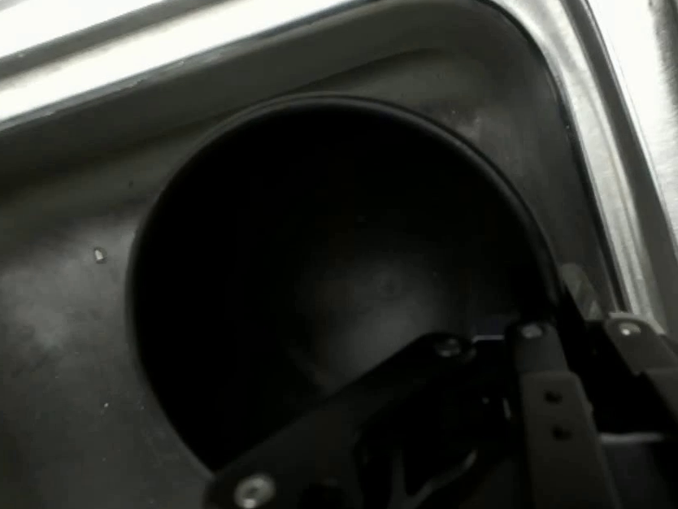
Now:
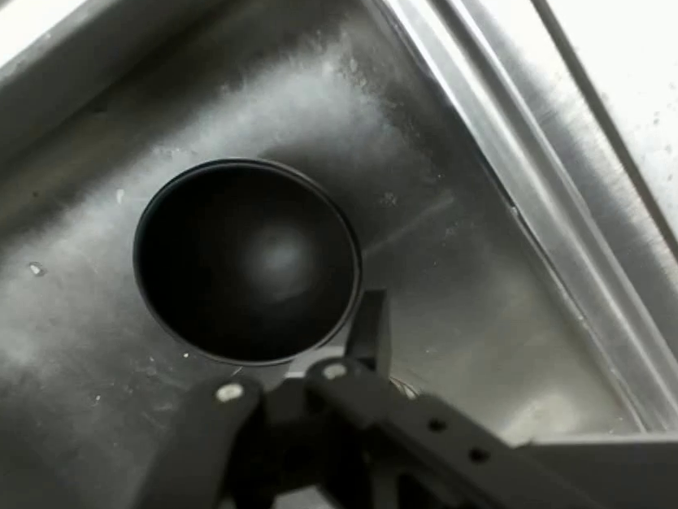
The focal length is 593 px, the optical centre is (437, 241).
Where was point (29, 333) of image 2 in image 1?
[65, 318]
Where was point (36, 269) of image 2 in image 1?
[99, 255]
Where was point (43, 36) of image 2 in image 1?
[230, 37]
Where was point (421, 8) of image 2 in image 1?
[599, 109]
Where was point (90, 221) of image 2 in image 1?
hidden
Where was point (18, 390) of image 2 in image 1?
[30, 373]
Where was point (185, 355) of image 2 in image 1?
hidden
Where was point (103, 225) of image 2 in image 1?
hidden
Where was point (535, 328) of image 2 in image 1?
hidden
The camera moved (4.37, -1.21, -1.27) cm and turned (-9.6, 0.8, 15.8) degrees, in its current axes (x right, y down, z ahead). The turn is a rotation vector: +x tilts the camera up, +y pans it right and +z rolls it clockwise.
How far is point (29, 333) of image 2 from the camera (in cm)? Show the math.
In image 1: (65, 318)
Lens distortion: small
Corrected for the turn = (65, 318) rotated by (9.6, -0.8, -15.8) degrees = (83, 318)
Disparity in x = 83 - 29 = 54 px
Pixels from centre = 83 - 437 = -354 px
Depth = (focal length × move right - pixels from centre × move ahead) / disparity = (593 × 4.37 - (-354) × (-1.27)) / 54 = (2591.41 - 449.58) / 54 = 2141.83 / 54 = 39.7 cm
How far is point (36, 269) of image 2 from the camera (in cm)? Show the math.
In image 1: (99, 255)
Lens distortion: small
Corrected for the turn = (99, 255) rotated by (9.6, -0.8, -15.8) degrees = (92, 250)
Disparity in x = 92 - 36 = 56 px
Pixels from centre = 92 - 437 = -345 px
Depth = (focal length × move right - pixels from centre × move ahead) / disparity = (593 × 4.37 - (-345) × (-1.27)) / 56 = (2591.41 - 438.15) / 56 = 2153.26 / 56 = 38.5 cm
